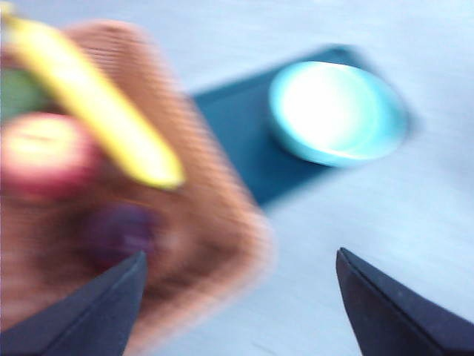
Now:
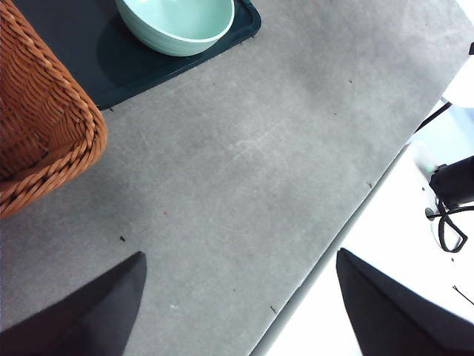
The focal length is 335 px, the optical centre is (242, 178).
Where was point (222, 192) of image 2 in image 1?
hidden
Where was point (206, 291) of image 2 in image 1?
out of view
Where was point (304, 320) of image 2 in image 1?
out of view
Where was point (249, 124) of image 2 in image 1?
[406, 234]
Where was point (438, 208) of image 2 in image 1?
out of view
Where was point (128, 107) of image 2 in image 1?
[285, 215]
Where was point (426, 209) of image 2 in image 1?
out of view
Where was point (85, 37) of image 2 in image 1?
[253, 151]
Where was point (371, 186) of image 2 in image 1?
out of view
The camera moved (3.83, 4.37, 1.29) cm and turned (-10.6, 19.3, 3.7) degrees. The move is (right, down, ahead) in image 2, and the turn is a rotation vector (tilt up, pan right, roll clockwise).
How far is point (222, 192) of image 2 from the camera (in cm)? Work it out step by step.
Match in image 1: hidden, so can't triangulate
Depth by eye ≈ 34.6 cm
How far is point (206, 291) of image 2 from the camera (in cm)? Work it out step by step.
Match in image 1: out of view, so can't triangulate
Depth by eye ≈ 30.7 cm
